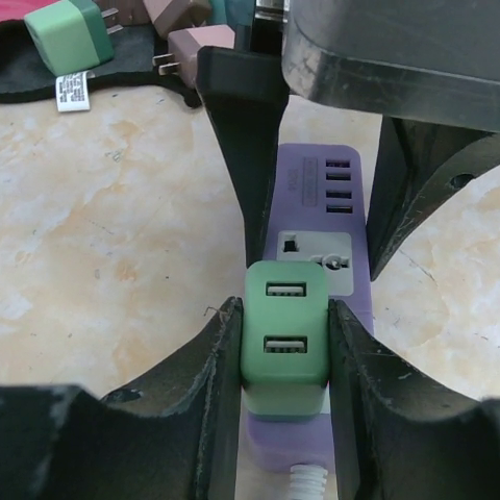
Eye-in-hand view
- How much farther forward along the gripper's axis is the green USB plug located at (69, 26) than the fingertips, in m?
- ~0.225 metres
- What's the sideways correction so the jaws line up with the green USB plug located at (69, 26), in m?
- left by 0.146 metres
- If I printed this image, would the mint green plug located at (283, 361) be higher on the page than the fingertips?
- no
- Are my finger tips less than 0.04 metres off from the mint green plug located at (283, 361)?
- yes
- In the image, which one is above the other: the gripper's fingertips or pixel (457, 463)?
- the gripper's fingertips
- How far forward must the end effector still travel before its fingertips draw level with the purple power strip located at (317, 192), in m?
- ~0.076 metres
